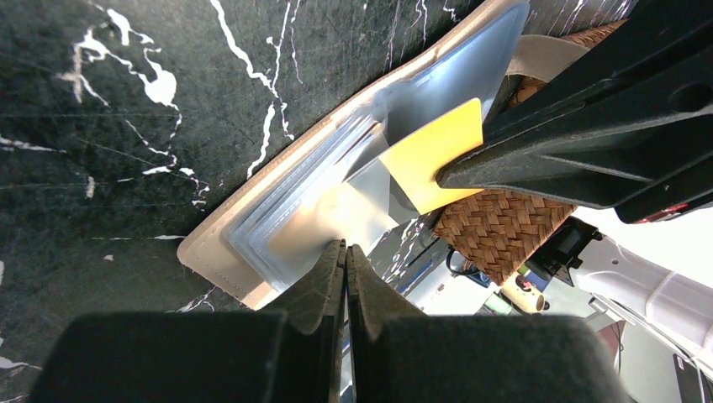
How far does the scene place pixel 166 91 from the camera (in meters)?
0.07

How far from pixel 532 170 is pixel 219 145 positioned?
12.3 centimetres

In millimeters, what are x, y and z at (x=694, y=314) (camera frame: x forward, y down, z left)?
(364, 111, -350)

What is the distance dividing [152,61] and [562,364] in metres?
0.07

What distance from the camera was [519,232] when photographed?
0.920 ft

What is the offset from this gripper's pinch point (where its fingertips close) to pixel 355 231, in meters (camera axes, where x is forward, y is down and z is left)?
(0.009, -0.006, -0.005)

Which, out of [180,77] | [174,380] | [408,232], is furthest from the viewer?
[408,232]

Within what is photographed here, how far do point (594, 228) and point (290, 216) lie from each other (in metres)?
0.48

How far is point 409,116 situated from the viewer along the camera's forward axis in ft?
0.43

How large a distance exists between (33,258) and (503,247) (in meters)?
0.29

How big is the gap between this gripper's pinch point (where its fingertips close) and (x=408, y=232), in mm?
143

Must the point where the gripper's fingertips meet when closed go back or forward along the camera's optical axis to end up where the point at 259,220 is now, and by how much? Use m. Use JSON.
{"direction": "back", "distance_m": 0.041}

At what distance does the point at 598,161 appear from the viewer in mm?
137

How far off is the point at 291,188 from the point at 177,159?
3.7 cm

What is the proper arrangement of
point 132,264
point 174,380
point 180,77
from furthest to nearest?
point 132,264, point 180,77, point 174,380

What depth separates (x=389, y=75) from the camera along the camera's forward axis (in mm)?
115

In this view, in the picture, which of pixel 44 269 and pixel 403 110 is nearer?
pixel 44 269

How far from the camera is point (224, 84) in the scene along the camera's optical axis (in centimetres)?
7.6

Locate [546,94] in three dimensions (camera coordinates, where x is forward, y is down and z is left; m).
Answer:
(0.130, -0.040, -0.071)

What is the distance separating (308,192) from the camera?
4.57 inches

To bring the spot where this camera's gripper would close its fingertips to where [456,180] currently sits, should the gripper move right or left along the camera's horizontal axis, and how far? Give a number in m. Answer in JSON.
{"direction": "right", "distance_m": 0.046}

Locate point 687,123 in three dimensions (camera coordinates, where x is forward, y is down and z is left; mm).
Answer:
(125, -28, -117)

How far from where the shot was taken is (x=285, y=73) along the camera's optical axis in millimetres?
86

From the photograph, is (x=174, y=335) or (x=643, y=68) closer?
(x=174, y=335)

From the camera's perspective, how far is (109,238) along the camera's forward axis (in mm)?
79

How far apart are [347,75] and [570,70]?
3.25 inches

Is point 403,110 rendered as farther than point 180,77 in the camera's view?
Yes
